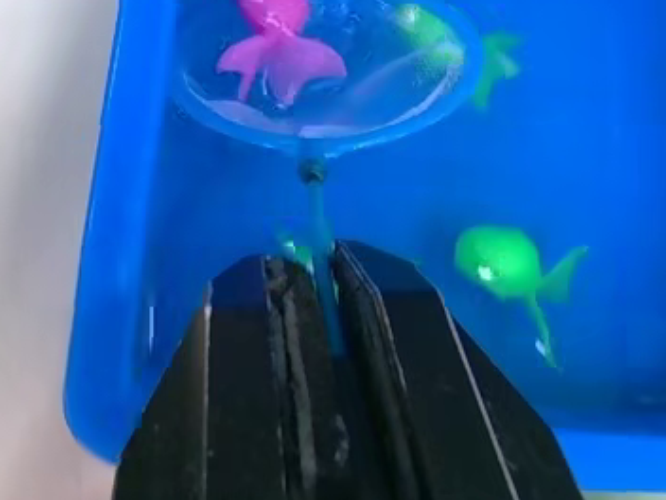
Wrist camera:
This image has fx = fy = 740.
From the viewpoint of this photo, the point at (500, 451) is 6cm away.
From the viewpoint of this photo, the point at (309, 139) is 15cm away.
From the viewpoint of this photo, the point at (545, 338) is 19cm away.
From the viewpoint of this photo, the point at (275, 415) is 6cm away.
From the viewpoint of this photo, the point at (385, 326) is 7cm away.
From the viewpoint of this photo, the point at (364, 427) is 7cm away.
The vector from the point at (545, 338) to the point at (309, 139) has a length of 8cm.
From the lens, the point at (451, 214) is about 19cm away.
